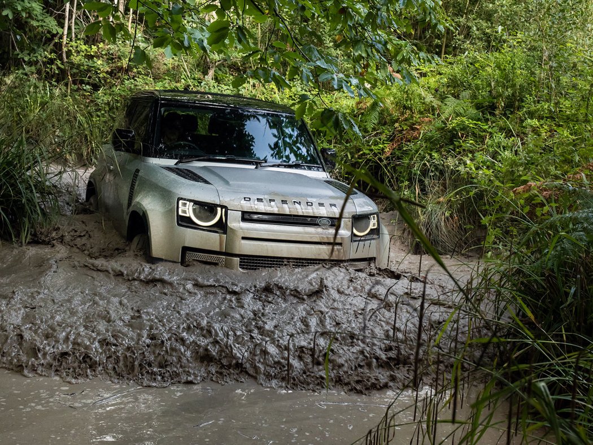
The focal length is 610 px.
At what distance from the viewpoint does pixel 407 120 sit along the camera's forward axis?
941 centimetres

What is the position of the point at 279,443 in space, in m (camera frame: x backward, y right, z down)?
(-2.92, -0.08, 1.07)

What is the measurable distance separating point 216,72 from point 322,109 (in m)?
4.56

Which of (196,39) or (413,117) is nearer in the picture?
(196,39)

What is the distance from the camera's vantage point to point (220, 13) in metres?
4.83

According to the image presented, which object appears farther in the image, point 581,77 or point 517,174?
point 581,77

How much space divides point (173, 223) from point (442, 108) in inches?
222

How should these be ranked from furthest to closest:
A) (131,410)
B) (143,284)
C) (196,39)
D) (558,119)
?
(558,119)
(196,39)
(143,284)
(131,410)

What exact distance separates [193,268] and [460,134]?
5.45 meters

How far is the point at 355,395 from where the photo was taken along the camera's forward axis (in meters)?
3.53

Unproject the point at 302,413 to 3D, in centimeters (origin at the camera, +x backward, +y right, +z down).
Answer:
(-325, 3, 102)

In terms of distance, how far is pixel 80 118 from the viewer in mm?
6273

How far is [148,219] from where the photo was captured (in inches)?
187

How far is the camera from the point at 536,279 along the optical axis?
133 inches

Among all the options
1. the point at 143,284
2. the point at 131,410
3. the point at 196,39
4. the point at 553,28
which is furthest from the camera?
the point at 553,28

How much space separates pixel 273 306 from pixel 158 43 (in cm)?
229

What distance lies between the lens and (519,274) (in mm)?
3543

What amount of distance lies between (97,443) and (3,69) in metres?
12.9

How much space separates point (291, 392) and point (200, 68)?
12.3 metres

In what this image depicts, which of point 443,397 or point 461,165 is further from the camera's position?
point 461,165

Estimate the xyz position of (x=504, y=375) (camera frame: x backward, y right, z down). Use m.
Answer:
(-3.21, 1.10, 0.81)

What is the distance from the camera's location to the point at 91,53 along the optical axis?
1397 centimetres

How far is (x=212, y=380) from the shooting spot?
3.60 meters
